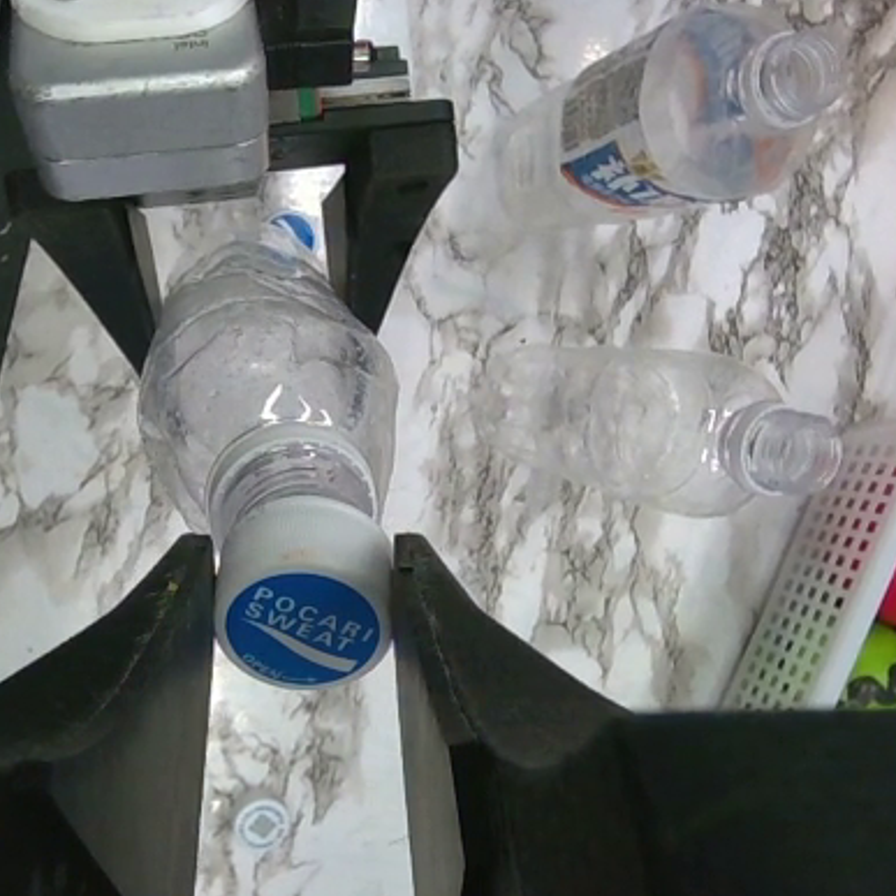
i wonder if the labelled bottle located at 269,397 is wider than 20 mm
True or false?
true

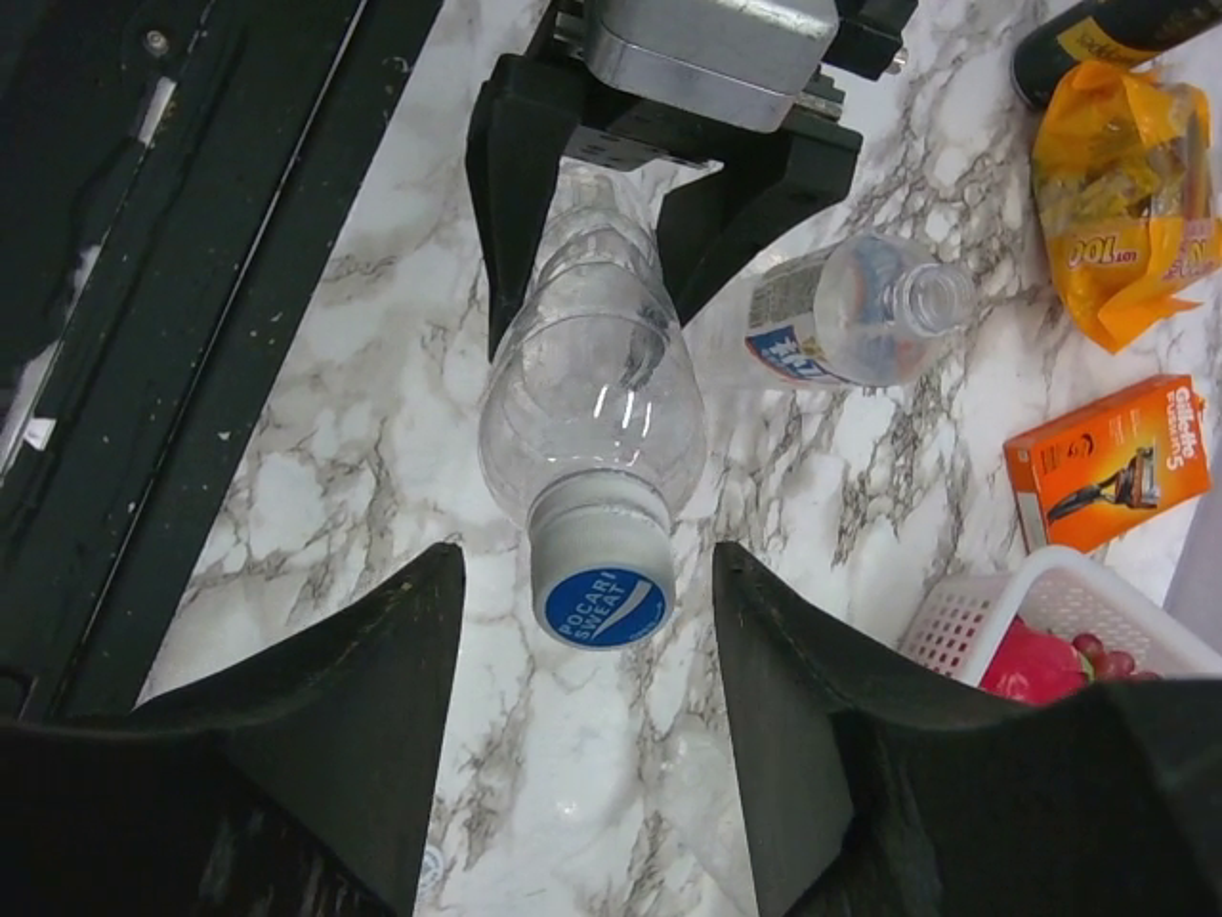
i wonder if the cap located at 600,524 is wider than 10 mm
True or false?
true

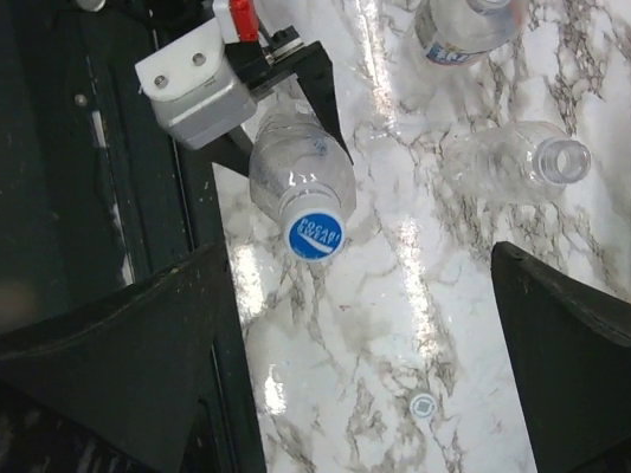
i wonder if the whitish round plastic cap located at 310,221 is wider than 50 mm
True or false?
false

